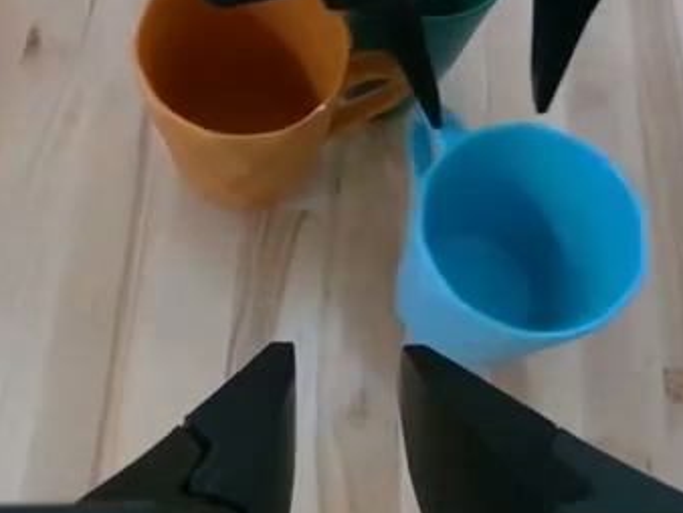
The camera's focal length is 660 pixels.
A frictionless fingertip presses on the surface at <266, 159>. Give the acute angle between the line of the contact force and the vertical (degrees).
Approx. 86 deg

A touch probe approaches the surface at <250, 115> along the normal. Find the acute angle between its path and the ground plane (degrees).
Approx. 73 deg

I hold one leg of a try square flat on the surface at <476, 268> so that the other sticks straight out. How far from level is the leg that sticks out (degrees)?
Approx. 83 deg

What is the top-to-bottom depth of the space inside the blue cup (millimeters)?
Approx. 84 millimeters

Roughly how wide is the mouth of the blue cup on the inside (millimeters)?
Approx. 78 millimeters

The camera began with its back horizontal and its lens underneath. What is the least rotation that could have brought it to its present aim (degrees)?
Approx. 19 deg

